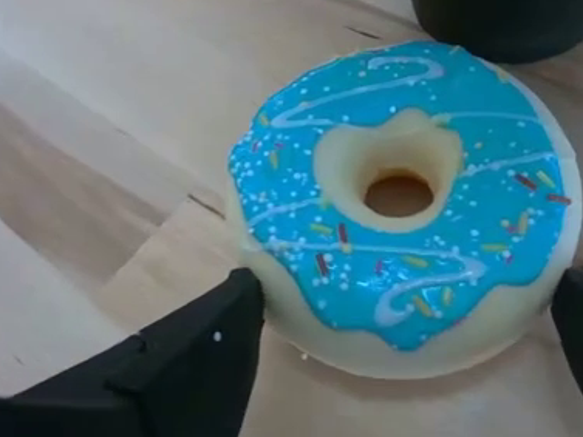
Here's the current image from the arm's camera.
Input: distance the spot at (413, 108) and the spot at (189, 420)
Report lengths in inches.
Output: That's roughly 3.0 inches.
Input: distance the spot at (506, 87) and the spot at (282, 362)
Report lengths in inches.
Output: That's roughly 3.2 inches.
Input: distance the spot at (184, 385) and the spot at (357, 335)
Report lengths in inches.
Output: That's roughly 1.4 inches.
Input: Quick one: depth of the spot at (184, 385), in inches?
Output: Looks like 2.9 inches.
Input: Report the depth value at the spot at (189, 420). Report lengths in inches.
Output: Close to 3.0 inches.
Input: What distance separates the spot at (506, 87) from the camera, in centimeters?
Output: Maybe 10.7 centimeters.
